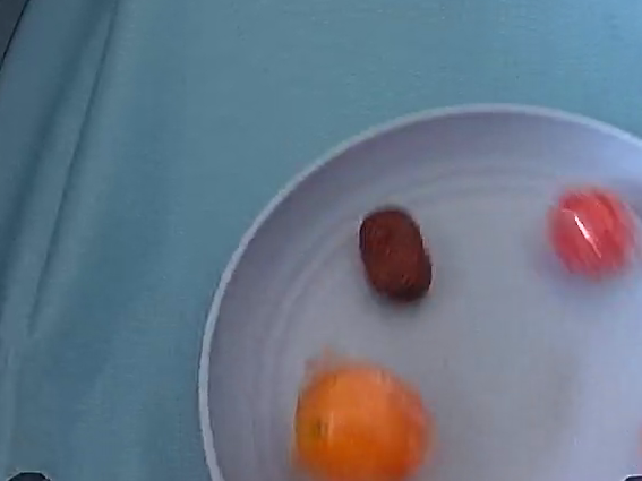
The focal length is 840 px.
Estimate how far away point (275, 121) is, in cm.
31.0
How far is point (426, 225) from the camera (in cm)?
28.7
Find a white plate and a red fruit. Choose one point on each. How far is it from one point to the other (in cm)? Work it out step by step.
White plate: at (545, 374), depth ≈ 26.8 cm
Red fruit: at (589, 225), depth ≈ 27.0 cm
Offset across the image ≈ 5.1 cm
Depth offset = 27.0 - 26.8 = 0.2 cm
Straight-line distance = √(offset across the image² + depth offset²) = √(5.1² + 0.2²) = 5.1 cm
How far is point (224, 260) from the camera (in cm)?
28.2
